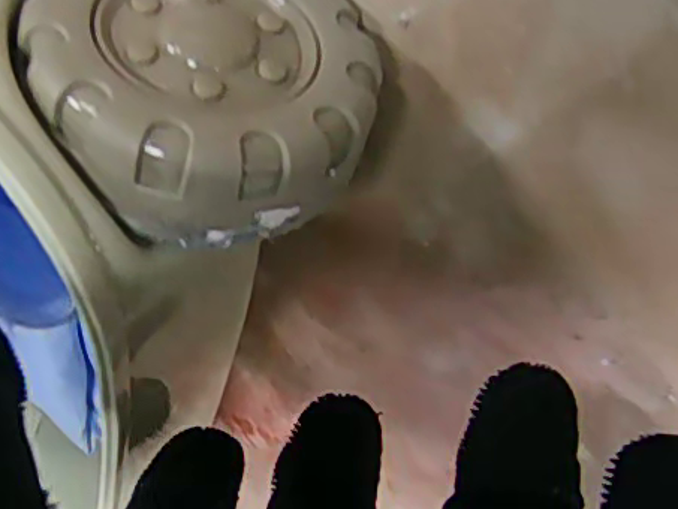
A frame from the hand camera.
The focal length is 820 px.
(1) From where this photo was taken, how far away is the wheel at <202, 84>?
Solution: 12.0 cm.
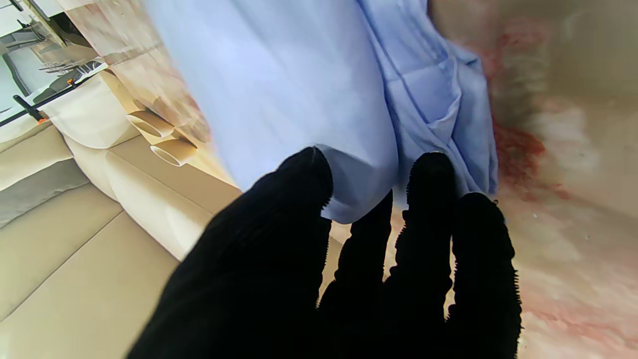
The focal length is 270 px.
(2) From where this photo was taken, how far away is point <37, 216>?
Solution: 49.2 cm.
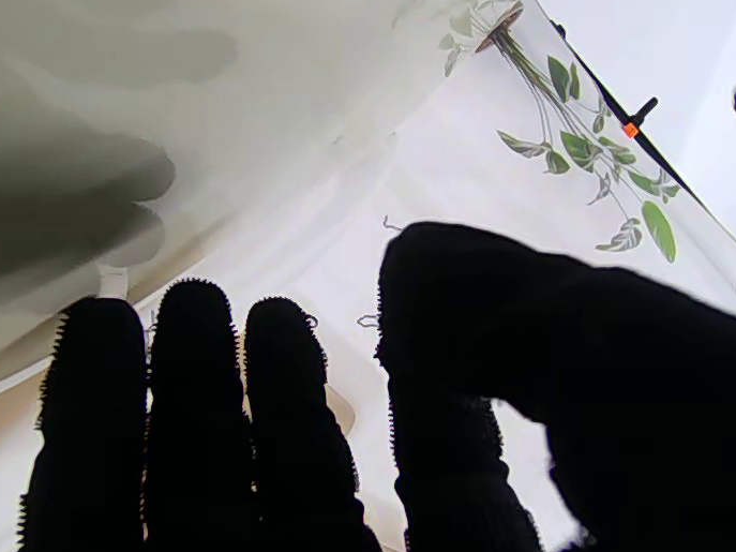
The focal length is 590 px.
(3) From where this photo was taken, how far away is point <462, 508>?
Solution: 9.5 cm.
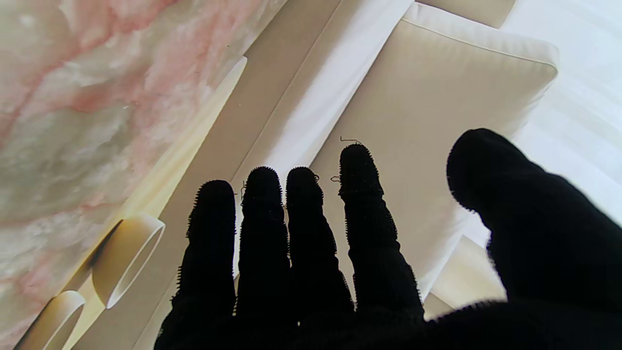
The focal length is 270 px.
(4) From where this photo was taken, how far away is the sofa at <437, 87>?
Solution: 35.1 cm.
